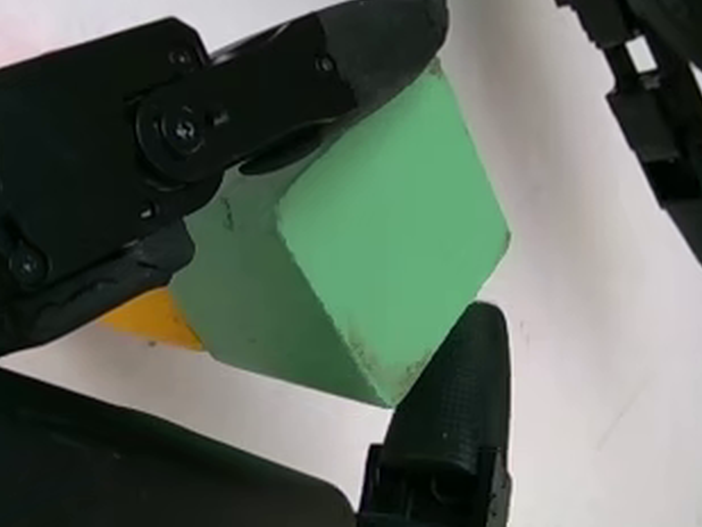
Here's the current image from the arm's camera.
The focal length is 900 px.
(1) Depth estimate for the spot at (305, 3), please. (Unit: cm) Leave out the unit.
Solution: 33.2
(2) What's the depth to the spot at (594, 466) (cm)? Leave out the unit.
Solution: 49.6
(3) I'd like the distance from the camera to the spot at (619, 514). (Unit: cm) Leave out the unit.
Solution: 52.0
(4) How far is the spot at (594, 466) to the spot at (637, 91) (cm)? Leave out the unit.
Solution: 23.3
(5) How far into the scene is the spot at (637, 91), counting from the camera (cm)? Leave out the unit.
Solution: 34.5
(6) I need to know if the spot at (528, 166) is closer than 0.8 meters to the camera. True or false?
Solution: True.
